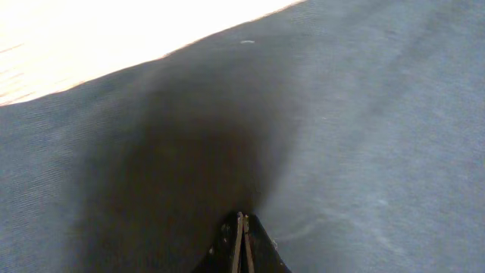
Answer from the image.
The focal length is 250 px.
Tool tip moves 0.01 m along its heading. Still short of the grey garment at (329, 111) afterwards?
Yep.
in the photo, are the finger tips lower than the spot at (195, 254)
Nope.
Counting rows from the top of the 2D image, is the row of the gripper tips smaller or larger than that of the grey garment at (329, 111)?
Larger.
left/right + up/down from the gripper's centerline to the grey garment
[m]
right by 0.036, then up by 0.038
